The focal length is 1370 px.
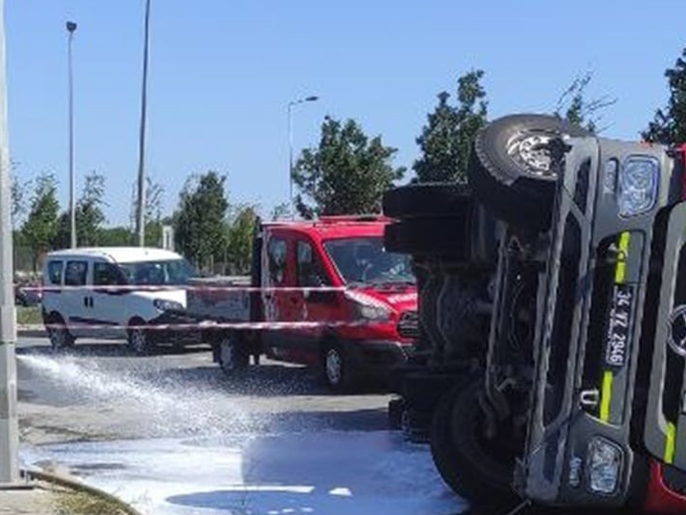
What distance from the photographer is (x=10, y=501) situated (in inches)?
352

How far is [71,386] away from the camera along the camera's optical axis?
18216 mm

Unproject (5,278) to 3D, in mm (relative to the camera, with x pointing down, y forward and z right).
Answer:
(139, 9580, -2299)

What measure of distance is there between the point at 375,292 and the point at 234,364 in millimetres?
3862

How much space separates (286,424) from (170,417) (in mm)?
1504

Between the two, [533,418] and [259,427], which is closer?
[533,418]

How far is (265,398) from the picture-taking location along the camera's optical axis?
16.0 meters

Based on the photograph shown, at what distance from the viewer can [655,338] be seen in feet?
25.0

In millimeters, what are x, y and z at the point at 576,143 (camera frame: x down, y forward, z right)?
(-658, 7816, 1341)

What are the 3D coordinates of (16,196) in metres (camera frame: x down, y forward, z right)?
(-2.47, 56.71, -13.16)

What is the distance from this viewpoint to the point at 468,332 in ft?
31.3

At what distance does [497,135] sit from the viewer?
8.87 m

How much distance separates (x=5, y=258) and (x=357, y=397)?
685cm

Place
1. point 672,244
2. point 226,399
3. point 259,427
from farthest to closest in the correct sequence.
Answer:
point 226,399 > point 259,427 > point 672,244

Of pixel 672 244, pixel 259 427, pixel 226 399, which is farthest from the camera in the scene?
pixel 226 399

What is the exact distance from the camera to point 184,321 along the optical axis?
2331cm

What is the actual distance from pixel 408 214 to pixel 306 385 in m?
7.78

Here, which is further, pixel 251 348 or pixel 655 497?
pixel 251 348

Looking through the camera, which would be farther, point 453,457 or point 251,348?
point 251,348

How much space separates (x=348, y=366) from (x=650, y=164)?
8.37 meters

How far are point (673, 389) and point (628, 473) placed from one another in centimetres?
54

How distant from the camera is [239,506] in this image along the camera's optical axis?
9136mm

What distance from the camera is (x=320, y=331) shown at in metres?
16.1
